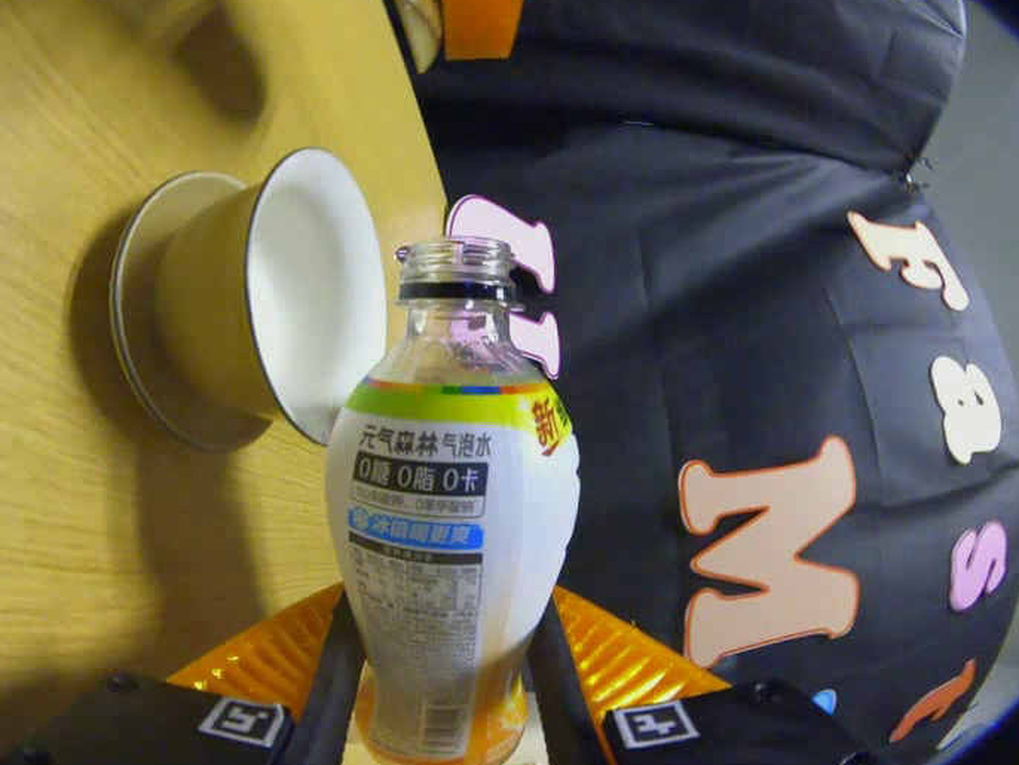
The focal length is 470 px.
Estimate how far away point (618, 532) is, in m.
0.678
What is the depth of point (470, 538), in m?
0.090
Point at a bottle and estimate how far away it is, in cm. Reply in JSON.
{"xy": [452, 507], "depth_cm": 8.9}
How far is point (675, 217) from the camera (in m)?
0.897
